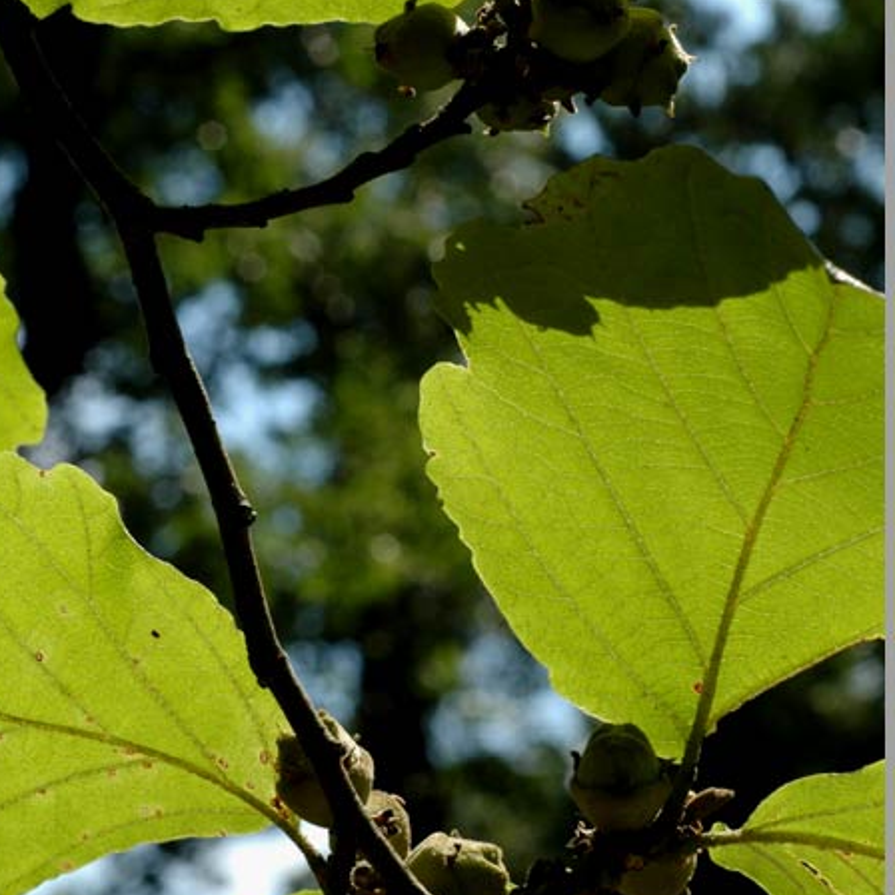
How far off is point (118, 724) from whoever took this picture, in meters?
0.366 m

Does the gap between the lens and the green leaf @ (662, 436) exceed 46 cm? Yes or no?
no

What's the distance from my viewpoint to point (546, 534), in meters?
0.346 m

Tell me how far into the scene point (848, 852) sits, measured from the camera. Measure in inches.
14.0 in

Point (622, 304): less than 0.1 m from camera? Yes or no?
no

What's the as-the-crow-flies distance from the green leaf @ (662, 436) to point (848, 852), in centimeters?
6.2 cm

